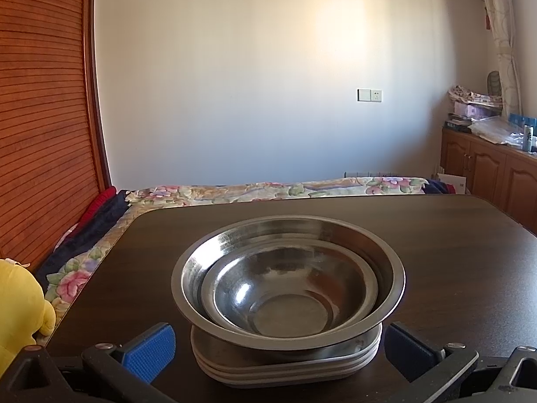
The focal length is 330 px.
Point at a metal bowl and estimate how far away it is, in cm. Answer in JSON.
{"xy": [192, 267], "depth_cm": 25.6}
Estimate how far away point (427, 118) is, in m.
2.089
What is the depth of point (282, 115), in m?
2.082
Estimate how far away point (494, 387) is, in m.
0.066
